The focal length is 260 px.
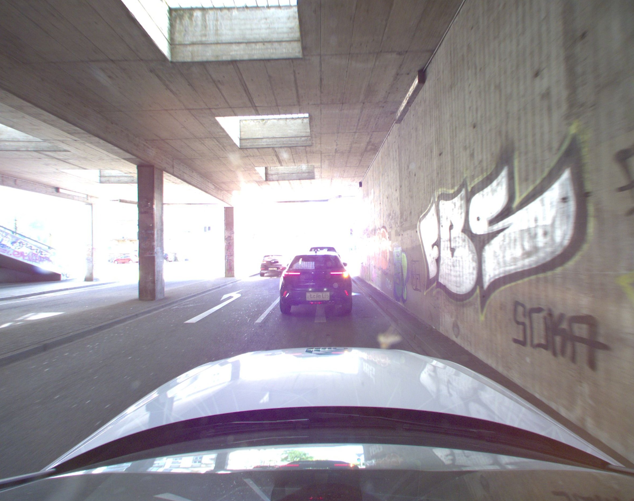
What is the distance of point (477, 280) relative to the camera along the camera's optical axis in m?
3.39

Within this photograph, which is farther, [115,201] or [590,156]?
[115,201]

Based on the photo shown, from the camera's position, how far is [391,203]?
24.5 feet

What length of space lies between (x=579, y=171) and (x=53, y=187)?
61.7 feet

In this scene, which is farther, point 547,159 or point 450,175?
point 450,175

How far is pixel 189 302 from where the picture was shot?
26.4 ft

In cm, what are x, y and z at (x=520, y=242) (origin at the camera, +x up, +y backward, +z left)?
(8, -262, -211)

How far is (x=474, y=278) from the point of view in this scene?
3442 millimetres

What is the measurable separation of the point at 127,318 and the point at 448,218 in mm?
7059

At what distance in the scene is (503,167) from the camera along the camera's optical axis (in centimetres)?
280

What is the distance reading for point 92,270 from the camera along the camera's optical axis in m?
15.2

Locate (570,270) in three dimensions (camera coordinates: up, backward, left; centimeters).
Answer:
(-16, -208, -210)

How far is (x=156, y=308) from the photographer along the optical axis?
7.01 m

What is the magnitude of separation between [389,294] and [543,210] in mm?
5905

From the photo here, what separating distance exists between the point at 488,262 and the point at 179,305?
7.61m

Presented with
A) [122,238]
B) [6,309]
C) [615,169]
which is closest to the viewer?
[615,169]

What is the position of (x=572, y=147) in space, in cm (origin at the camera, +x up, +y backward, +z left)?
(82, -203, -207)

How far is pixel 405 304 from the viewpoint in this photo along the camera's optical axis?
6.43 meters

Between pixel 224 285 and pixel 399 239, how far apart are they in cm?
835

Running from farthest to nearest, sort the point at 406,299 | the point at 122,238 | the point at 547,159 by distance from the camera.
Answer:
the point at 122,238 > the point at 406,299 > the point at 547,159

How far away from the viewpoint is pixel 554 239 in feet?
7.31

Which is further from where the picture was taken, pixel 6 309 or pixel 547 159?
pixel 6 309

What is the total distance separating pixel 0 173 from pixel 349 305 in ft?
49.1
